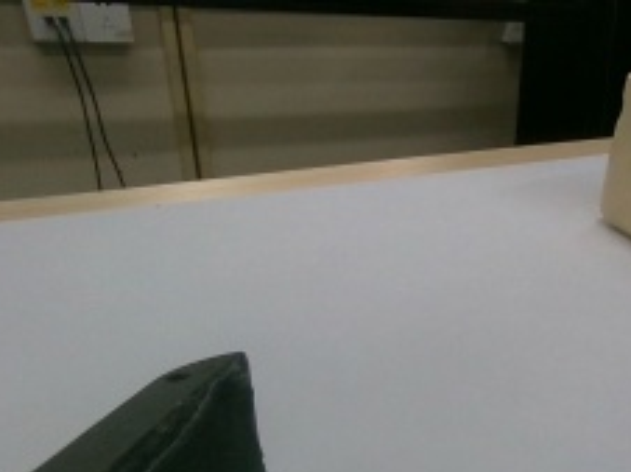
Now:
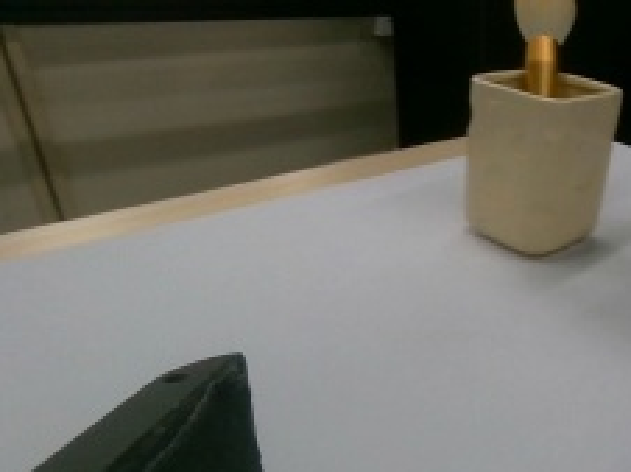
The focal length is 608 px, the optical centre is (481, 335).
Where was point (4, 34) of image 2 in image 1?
[179, 18]
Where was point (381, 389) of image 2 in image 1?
[519, 349]
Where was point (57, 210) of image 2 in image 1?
[197, 176]
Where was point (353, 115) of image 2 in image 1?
[472, 116]
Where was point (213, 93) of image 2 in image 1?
[348, 84]
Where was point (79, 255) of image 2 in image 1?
[252, 204]
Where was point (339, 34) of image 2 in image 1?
[470, 38]
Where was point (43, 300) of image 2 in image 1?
[224, 236]
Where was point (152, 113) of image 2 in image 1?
[291, 97]
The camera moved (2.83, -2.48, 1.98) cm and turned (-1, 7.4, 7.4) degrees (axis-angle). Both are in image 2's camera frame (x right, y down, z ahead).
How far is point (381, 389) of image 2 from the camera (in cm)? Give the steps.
Same point in image 1: (519, 349)
Lens distortion: small
Without the rotation = (519, 349) rotated by (1, -7.4, -7.4) degrees = (441, 338)
Shift in x = 441 − 381 = 60 px
Pixels from centre = 441 − 481 = -40 px
Depth = (focal length × move right − pixels from centre × move ahead) ÷ shift = (608 × 2.83 − (-40) × 1.98) ÷ 60 = (1720.64 − (-79.2)) ÷ 60 = 1799.84 ÷ 60 = 30.0 cm
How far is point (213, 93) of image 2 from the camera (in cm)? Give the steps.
Same point in image 1: (348, 84)
Lens distortion: small
Without the rotation = (348, 84) rotated by (1, -7.4, -7.4) degrees = (228, 86)
Shift in x = 228 − 213 = 15 px
Pixels from centre = 228 − 481 = -253 px
Depth = (focal length × move right − pixels from centre × move ahead) ÷ shift = (608 × 2.83 − (-253) × 1.98) ÷ 15 = (1720.64 − (-500.94)) ÷ 15 = 2221.58 ÷ 15 = 148.1 cm
